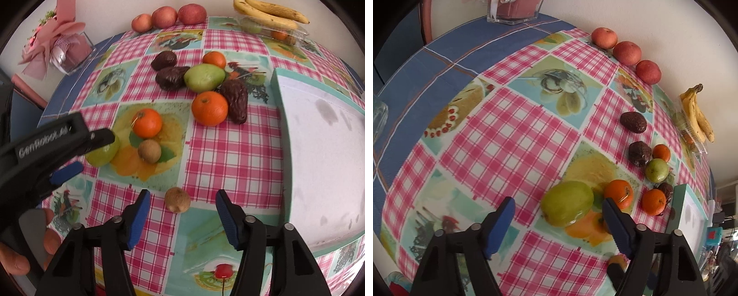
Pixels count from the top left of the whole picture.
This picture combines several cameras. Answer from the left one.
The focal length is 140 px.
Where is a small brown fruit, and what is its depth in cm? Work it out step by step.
Position in the image: (177, 199)
Opposite edges: (174, 187), (180, 213)
Size in the image = sqrt((180 - 174)^2 + (213 - 187)^2) = 27 px
Actual size: about 2.4 cm
Distance = focal length * actual size / size in the image = 140 * 2.4 / 27 = 12.4 cm
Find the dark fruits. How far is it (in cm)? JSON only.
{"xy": [236, 100], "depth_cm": 12.8}
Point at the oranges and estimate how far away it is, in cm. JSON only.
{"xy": [210, 108], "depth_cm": 12.4}
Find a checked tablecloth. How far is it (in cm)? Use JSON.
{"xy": [230, 157], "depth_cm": 13.6}
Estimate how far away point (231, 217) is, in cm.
7.7
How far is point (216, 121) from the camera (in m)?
0.130
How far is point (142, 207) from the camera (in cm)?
9.0
